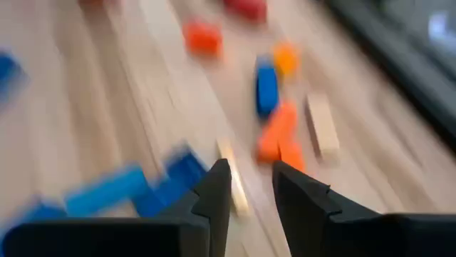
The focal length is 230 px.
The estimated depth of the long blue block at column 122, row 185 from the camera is 0.233 m.
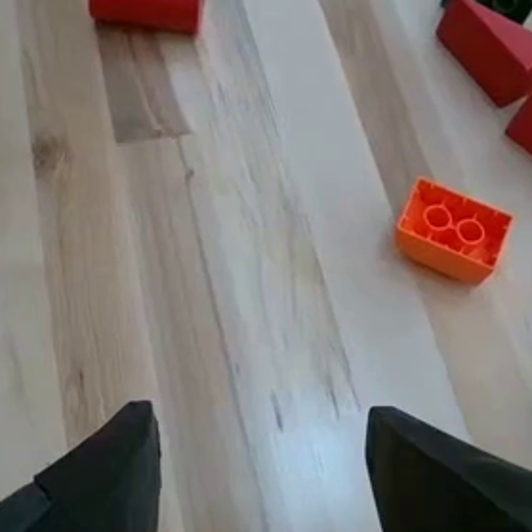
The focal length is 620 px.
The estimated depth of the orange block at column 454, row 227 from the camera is 0.290 m.
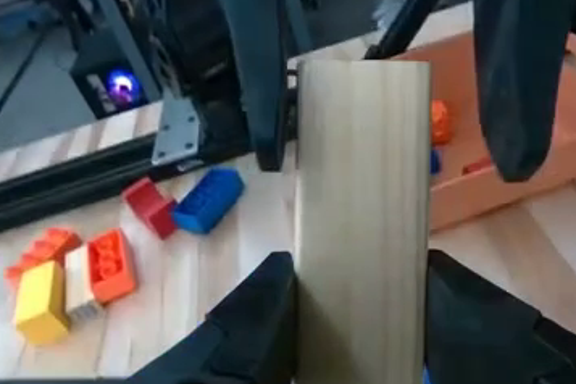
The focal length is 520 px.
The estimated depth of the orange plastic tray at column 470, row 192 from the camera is 0.372 m.
